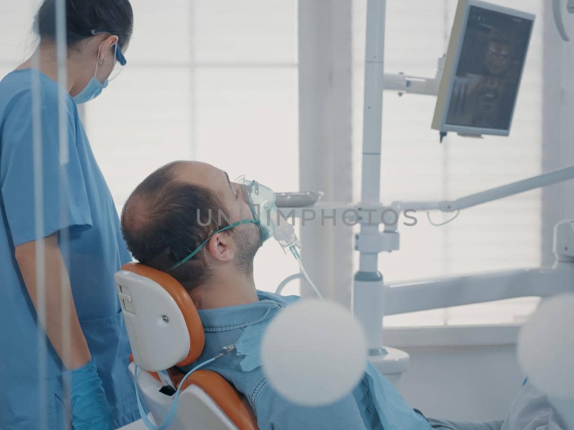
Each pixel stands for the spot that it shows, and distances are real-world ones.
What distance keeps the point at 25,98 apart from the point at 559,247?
5.36ft

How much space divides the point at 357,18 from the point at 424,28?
0.28 meters

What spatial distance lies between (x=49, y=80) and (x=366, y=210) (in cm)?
81

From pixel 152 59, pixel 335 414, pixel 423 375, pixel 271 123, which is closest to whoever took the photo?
pixel 335 414

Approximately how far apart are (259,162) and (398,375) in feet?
2.30

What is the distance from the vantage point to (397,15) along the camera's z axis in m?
2.36

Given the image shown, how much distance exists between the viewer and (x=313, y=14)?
2.20 meters

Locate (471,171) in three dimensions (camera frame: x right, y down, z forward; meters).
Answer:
(0.75, -0.18, 2.45)

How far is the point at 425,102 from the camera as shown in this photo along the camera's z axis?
7.85ft

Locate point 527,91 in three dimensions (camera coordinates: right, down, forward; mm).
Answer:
(961, -496, 2396)

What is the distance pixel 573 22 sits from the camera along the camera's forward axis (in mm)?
2413

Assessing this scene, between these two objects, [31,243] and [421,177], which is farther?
[421,177]

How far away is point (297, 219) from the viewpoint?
2269 millimetres

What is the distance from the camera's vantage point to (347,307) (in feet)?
7.74

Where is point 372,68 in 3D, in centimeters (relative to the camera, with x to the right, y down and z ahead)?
(22, -38, 155)

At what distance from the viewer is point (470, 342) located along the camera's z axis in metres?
2.40

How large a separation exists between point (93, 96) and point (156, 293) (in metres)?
0.47

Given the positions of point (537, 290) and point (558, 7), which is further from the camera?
point (537, 290)

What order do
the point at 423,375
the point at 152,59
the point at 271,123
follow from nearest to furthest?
1. the point at 152,59
2. the point at 271,123
3. the point at 423,375

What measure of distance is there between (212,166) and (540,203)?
1.78 metres

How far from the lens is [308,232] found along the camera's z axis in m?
2.35

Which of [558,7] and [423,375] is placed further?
[423,375]

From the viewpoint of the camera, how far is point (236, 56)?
1.80 meters
